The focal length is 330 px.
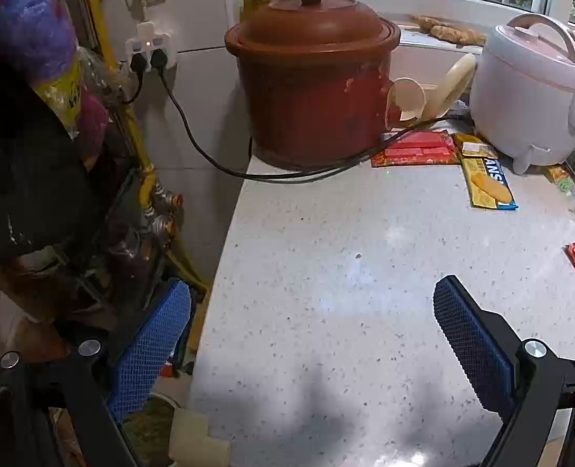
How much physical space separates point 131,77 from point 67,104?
9.98 inches

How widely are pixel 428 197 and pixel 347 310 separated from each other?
0.632ft

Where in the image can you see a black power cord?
(213, 162)

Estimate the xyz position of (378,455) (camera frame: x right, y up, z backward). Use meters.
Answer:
(0.070, -0.188, -0.217)

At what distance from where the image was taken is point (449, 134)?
0.47 metres

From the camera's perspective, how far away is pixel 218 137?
67.3cm

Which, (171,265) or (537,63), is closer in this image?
(537,63)

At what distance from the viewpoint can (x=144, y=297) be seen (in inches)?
31.63

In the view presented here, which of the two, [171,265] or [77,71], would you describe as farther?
[171,265]

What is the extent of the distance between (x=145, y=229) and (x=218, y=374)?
594 millimetres

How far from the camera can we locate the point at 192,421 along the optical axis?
244 mm

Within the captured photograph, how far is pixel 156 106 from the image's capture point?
2.037 feet

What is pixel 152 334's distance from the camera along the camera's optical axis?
8.7 cm

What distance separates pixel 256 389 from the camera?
267mm

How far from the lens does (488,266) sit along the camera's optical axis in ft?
1.04

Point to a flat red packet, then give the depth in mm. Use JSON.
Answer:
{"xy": [417, 155], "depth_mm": 434}

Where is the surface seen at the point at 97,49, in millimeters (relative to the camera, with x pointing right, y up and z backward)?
(-373, 331, -467)

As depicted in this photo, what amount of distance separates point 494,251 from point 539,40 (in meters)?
0.31

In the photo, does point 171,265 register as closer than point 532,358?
No

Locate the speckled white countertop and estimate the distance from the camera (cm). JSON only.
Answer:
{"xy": [338, 253], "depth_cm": 35.4}
